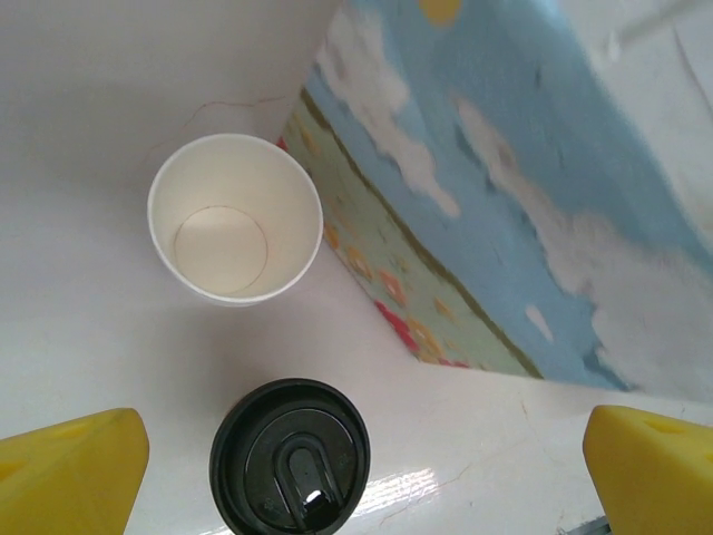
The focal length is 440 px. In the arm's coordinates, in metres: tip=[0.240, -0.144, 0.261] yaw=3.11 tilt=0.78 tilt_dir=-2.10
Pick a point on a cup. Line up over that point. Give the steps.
Cup: pixel (236, 208)
Where the gripper would land: (220, 385)
Gap right in the image ≈ 0.000 m
Gap up in the image ≈ 0.121 m
Image right, in the arm's axes = (cos(yaw), sin(yaw)) = (cos(3.11), sin(3.11)) = (-1.000, 0.032)
Image up, in the arm's axes = (-sin(yaw), cos(yaw)) = (-0.032, -1.000)
Move = gap right · image right + gap up · image up = 0.000 · (-1.000, 0.032) + 0.121 · (-0.032, -1.000) = (-0.004, -0.121) m
Goal = tip + move = (0.240, -0.144) + (-0.004, -0.121) = (0.236, -0.265) m
Distance to move = √((-0.004)² + (-0.121)²) = 0.121 m
Lined up already (within 0.02 m)? 0.121 ≥ 0.02, so no
